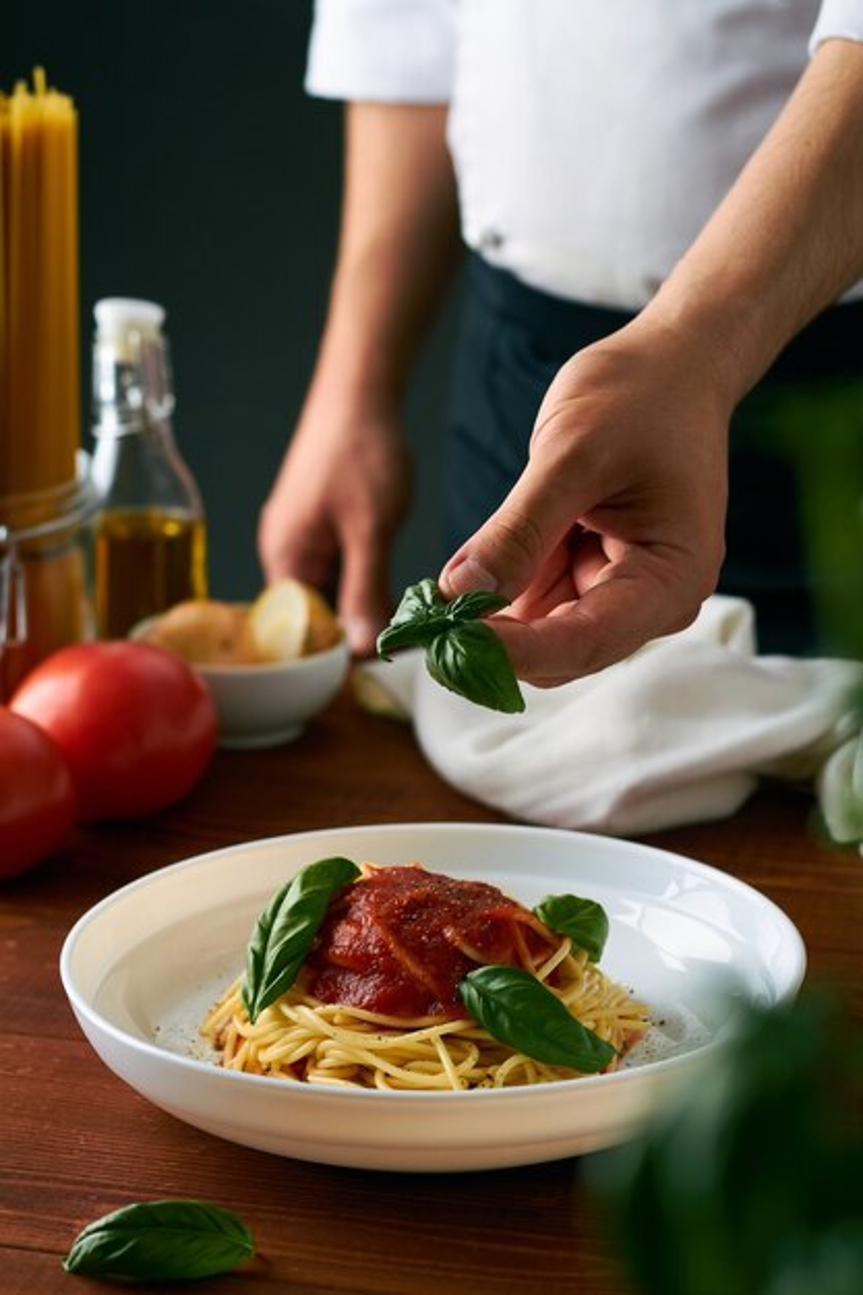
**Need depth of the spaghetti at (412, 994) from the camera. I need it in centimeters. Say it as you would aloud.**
One hundred centimetres

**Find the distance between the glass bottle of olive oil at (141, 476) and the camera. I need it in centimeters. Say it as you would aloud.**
One hundred forty-five centimetres

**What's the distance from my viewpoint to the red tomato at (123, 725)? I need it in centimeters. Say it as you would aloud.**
One hundred twenty-seven centimetres

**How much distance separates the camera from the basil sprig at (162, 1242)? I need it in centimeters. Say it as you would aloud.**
Ninety centimetres

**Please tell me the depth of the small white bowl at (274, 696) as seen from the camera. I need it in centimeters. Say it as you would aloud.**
One hundred thirty-seven centimetres

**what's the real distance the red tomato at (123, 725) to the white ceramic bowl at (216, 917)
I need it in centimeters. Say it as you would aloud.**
Eighteen centimetres

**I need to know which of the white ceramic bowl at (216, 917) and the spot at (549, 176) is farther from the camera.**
The spot at (549, 176)

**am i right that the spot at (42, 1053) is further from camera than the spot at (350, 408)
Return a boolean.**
False

